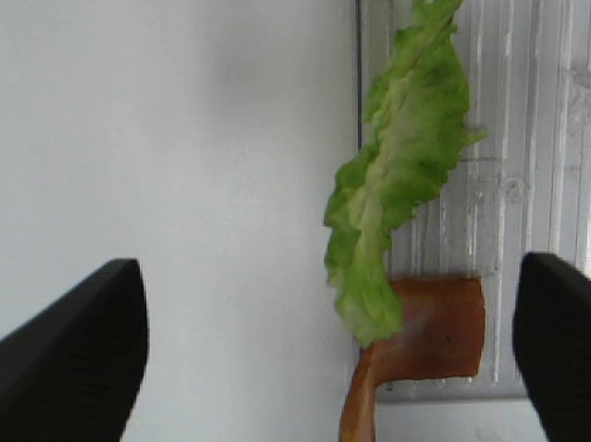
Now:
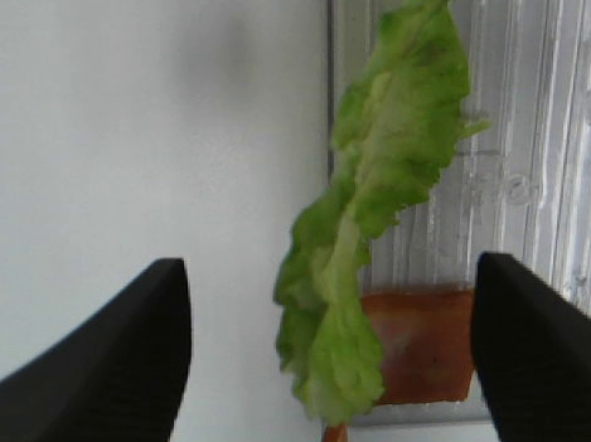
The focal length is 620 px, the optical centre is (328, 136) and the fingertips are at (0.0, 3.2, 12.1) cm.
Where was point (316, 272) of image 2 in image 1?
[352, 213]
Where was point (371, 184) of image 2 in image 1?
[390, 181]
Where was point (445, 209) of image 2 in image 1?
[453, 206]
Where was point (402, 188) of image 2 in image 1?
[417, 186]
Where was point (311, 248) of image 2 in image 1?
[349, 190]
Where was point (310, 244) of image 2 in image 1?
[348, 186]
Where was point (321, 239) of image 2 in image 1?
[356, 183]
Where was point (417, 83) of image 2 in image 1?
[427, 99]
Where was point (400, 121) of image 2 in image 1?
[413, 129]
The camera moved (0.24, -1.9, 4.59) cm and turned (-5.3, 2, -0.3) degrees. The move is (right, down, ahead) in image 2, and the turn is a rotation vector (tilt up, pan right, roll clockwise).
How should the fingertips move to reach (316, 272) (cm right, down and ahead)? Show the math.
Match in image 1: (352, 213)
Lens distortion: small
With the camera's turn undone = (352, 213) rotated by (5.3, -2, 0.3) degrees = (330, 155)
Disparity in y = 155 - 272 = -117 px
Pixels from centre = 155 - 136 = 19 px
Depth = (focal length · move down - pixels from centre · move ahead) / disparity = (620 · (-1.9) - 19 · 4.59) / (-117) = (-1178 - 87.21) / (-117) = -1265.21 / (-117) = 10.8 cm
Right of the camera = (x - centre x) · depth / focal length = (316 - 328) · 10.8 / 620 = -0.2 cm
Down from the camera = (y - centre y) · depth / focal length = (272 - 136) · 10.8 / 620 = 2.4 cm
Offset = (right, down, depth) - fingertips = (-0.2, 2.4, 10.8) - (0.0, 3.2, 12.1) = (-0.2, -0.8, -1.3) cm
Between the fingers? maybe
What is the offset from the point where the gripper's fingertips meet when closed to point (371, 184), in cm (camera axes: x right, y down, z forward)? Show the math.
Match in image 1: (390, 181)
Lens distortion: small
With the camera's turn undone = (390, 181) rotated by (5.3, -2, 0.3) degrees = (368, 124)
Disparity in y = 124 - 184 = -60 px
Pixels from centre = 124 - 136 = -12 px
Depth = (focal length · move down - pixels from centre · move ahead) / disparity = (620 · (-1.9) - (-12) · 4.59) / (-60) = (-1178 - (-55.08)) / (-60) = -1122.92 / (-60) = 18.7 cm
Right of the camera = (x - centre x) · depth / focal length = (371 - 328) · 18.7 / 620 = 1.3 cm
Down from the camera = (y - centre y) · depth / focal length = (184 - 136) · 18.7 / 620 = 1.4 cm
Offset = (right, down, depth) - fingertips = (1.3, 1.4, 18.7) - (0.0, 3.2, 12.1) = (1.3, -1.8, 6.6) cm
Between the fingers? no
